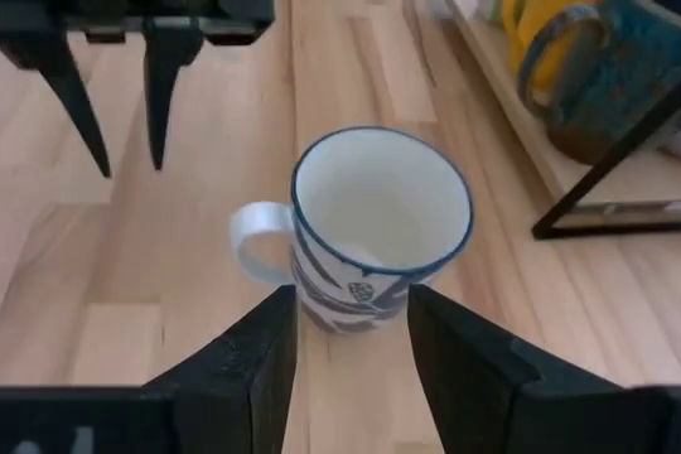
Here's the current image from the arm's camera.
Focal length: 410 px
To be level with the handle seen at column 264, row 218, the gripper must still advance eighty millimetres.
To be level with the mug seen at column 642, row 44, the gripper must still advance one hundred fifty-eight millimetres.
According to the wrist camera, the mug seen at column 642, row 44 sits relative to the claw's center line at seventy-three millimetres up.
The left/right gap between the gripper fingers and the handle seen at column 264, row 218 measures thirty-five millimetres to the left.
